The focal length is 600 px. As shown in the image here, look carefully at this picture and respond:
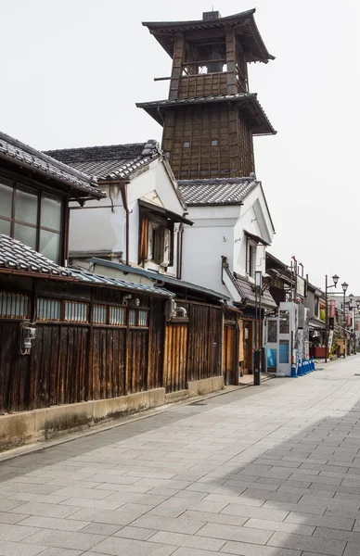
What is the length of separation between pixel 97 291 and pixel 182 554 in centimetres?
879

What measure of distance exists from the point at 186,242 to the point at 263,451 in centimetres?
1847

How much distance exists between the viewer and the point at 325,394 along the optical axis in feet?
73.0

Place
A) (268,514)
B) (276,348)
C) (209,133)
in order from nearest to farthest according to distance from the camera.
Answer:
(268,514) → (276,348) → (209,133)

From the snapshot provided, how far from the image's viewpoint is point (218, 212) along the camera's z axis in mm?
28516

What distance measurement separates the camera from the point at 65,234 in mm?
16047

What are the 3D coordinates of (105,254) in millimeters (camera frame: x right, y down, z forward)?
(-2534, -803, 20422)

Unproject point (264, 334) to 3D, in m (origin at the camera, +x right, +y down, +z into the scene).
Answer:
(4.72, 3.12, 33.44)

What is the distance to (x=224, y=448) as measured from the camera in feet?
36.9

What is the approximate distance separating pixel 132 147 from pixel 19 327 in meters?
14.0

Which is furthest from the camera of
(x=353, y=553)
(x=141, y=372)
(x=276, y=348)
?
(x=276, y=348)

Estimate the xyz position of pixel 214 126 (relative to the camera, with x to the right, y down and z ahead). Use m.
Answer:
(2.36, -10.28, 40.78)

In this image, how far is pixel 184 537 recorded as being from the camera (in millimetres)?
6246

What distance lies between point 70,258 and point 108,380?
743 centimetres

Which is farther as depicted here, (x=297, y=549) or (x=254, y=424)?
(x=254, y=424)

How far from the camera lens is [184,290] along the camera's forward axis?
20.1 metres

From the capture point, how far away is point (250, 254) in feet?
104

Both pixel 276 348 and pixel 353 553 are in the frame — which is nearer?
pixel 353 553

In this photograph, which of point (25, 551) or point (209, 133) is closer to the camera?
point (25, 551)

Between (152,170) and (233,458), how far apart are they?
1417cm

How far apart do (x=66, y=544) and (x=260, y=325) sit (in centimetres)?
2750

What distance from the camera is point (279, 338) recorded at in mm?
31656

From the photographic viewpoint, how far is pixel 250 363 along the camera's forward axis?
104 ft
